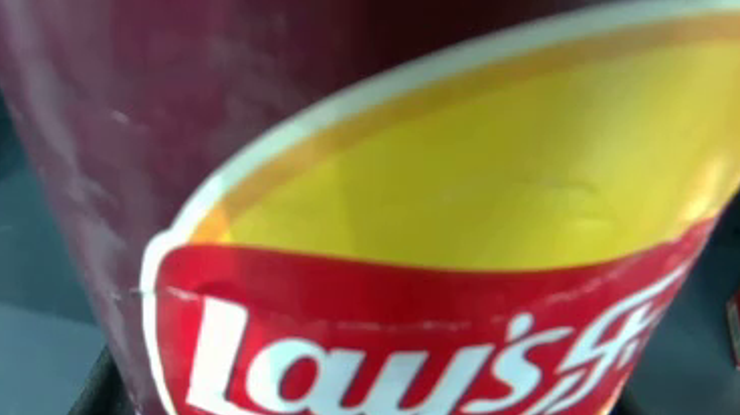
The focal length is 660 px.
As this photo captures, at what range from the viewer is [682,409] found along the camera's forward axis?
34.6 cm

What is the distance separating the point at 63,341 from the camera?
349 mm

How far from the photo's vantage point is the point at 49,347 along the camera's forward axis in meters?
0.35

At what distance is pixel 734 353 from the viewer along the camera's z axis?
37.1cm

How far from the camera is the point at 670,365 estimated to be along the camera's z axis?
362 millimetres

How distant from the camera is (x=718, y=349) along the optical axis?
372mm
